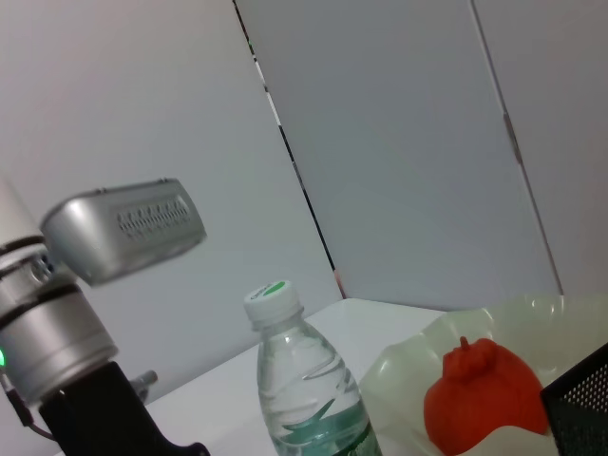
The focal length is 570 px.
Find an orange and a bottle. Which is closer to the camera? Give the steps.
Orange: pixel (480, 389), depth ≈ 40.4 cm
Bottle: pixel (304, 380), depth ≈ 33.2 cm
Depths: 33.2 < 40.4
Closer: bottle
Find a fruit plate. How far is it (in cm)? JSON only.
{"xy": [532, 318], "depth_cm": 50.1}
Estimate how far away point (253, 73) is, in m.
0.85
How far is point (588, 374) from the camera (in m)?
0.28
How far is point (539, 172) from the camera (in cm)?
51.9
